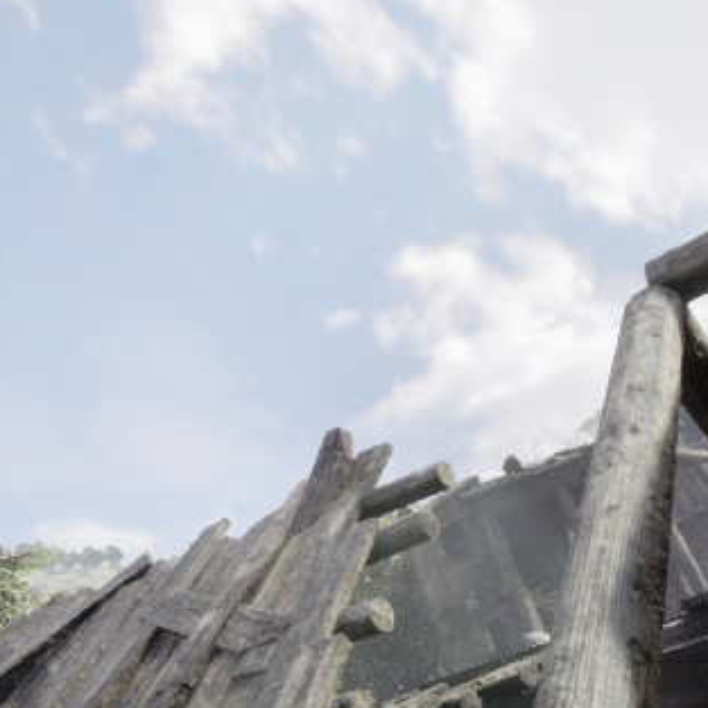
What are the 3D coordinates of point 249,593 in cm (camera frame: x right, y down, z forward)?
(-82, 196, 588)

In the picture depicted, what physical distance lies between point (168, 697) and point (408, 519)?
2067mm

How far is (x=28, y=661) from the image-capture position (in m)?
8.16

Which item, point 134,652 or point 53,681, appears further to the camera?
point 53,681

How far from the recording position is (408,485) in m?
5.80

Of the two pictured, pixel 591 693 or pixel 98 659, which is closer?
pixel 591 693

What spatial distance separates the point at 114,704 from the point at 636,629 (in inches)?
194

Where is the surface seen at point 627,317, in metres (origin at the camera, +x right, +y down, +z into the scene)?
(2.05, -0.27, 5.25)

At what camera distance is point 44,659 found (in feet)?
26.7

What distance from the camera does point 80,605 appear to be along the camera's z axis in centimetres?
861

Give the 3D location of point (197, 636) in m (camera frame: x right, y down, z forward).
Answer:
(-1.19, 2.21, 5.64)

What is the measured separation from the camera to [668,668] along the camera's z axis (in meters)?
6.57

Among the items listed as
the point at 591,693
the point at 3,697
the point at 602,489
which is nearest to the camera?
the point at 591,693

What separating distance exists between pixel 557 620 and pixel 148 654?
15.5ft

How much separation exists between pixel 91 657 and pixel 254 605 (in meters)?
2.33

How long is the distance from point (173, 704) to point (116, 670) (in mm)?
1454

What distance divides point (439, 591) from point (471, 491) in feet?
9.28

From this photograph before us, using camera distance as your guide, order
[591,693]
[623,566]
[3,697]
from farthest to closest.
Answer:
[3,697]
[623,566]
[591,693]

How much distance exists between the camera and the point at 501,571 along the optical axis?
18.4 metres

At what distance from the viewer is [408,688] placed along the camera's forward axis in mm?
26000

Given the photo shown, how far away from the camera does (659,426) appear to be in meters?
3.70

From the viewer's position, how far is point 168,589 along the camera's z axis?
23.9 feet
